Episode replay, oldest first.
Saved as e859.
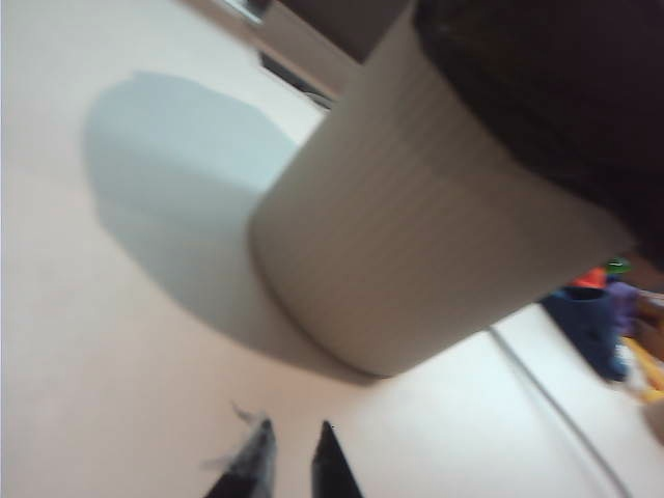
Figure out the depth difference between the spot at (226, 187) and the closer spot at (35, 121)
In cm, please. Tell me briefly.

Approximately 9.5 cm.

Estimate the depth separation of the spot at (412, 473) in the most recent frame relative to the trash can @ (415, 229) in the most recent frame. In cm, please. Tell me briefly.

My estimate is 5.7 cm.

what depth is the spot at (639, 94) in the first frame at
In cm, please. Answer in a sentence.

The camera is 19.1 cm from the spot at (639, 94) in the first frame.

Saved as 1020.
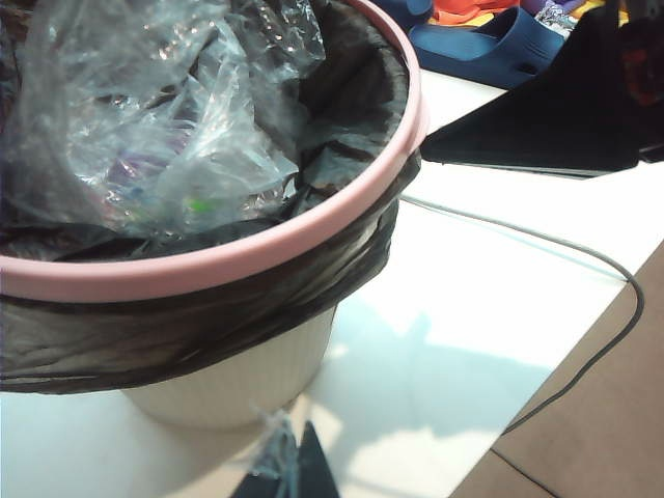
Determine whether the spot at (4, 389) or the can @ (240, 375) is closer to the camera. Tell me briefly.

I'd say the spot at (4, 389).

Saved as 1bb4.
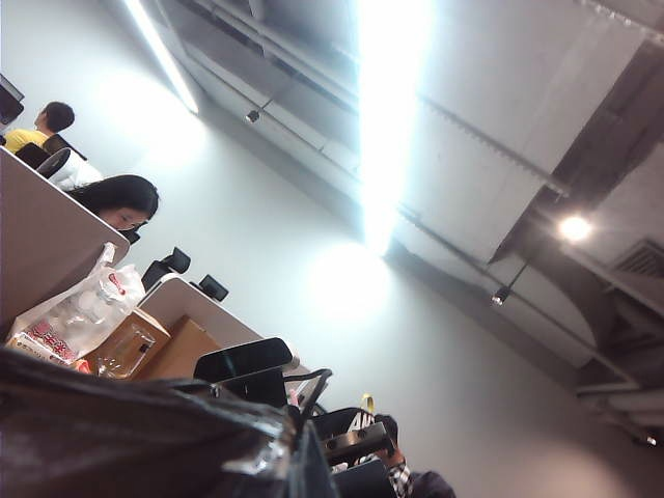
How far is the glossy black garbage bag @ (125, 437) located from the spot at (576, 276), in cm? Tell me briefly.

Somewhere around 440.2 cm.

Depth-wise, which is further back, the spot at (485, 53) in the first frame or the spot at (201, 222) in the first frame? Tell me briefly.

Looks like the spot at (201, 222) in the first frame.

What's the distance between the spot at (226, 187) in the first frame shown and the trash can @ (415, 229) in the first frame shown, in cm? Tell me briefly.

18.1 cm or so.

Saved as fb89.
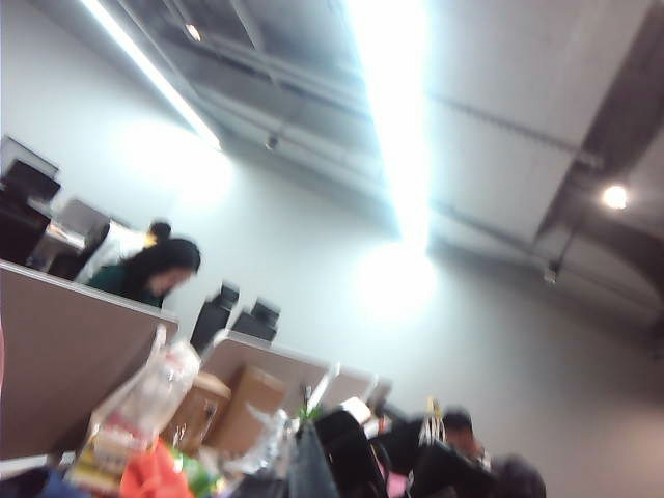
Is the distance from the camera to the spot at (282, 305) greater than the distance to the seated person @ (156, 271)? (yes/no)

Yes.

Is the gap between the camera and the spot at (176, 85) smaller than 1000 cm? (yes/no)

Yes.

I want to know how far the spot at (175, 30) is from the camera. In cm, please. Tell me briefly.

Looks like 513.6 cm.

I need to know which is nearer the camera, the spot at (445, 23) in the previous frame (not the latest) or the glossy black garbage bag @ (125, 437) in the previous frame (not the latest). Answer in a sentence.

The glossy black garbage bag @ (125, 437) in the previous frame (not the latest) is closest.

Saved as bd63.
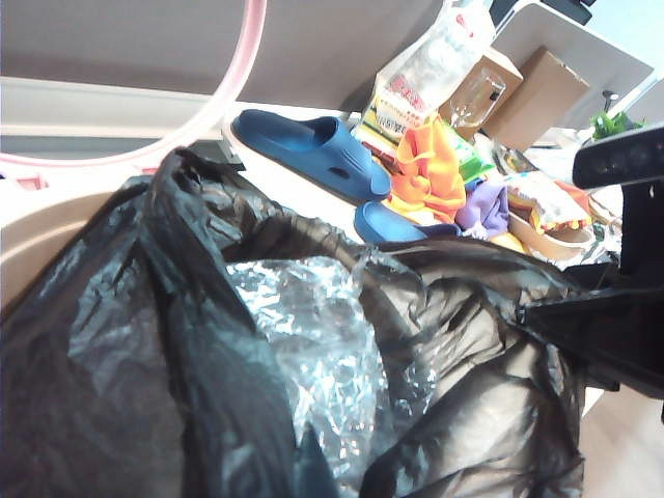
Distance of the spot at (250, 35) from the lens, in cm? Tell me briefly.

30.3 cm or so.

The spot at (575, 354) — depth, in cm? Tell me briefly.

That's 19.5 cm.

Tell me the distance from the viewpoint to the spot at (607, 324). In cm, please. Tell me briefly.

The spot at (607, 324) sits about 19.8 cm away.

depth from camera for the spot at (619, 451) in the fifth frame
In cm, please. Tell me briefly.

Looks like 211.2 cm.

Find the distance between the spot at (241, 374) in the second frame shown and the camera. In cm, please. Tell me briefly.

I'd estimate 28.4 cm.

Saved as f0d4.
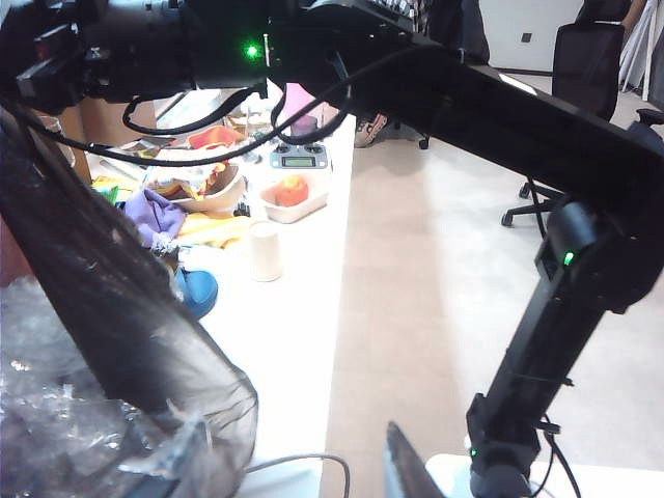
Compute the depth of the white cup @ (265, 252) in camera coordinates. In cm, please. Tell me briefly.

It's roughly 85.0 cm from the lens.

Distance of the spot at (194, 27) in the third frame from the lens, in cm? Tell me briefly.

I'd estimate 513.6 cm.

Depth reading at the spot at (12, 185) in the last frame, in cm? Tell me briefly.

Depth: 31.0 cm.

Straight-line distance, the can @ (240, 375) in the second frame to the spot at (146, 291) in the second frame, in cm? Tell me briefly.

~14.0 cm

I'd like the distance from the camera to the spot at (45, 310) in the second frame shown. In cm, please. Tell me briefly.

It's 15.8 cm away.

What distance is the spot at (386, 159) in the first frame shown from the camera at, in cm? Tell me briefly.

26.5 cm.

